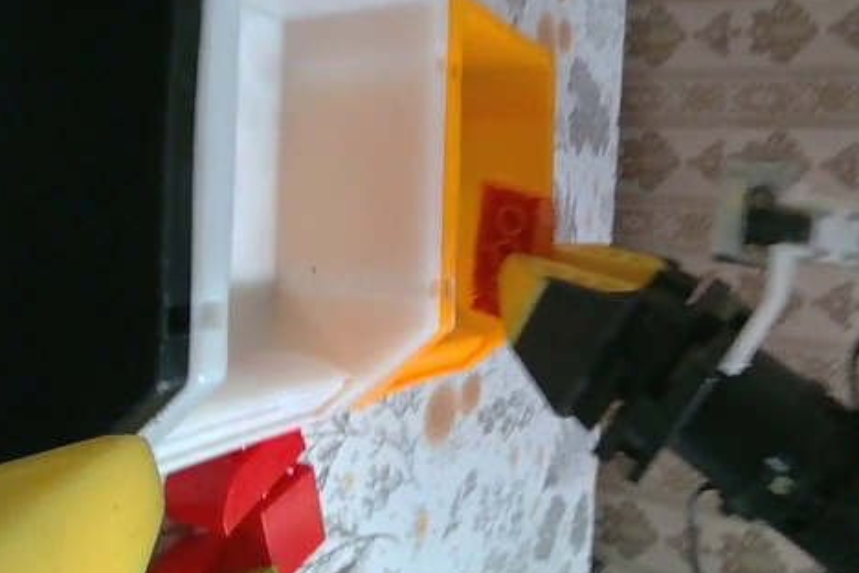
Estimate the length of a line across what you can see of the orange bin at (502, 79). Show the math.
True span ≈ 18.0 cm
Opposite edges: (442, 374), (517, 31)
Span in pixels = √((517 − 442)² + (374 − 31)²) = 351 px
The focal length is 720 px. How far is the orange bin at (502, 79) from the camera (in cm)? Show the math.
Distance from the camera = focal length × true span / span in pixels = 720 × 18.0 / 351 = 36.9 cm
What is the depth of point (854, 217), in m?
0.23
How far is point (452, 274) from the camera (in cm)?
29.1
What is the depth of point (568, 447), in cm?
68.1
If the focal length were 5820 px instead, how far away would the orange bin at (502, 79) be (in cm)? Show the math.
Distance from the camera = focal length × true span / span in pixels = 5820 × 18.0 / 351 = 298.5 cm
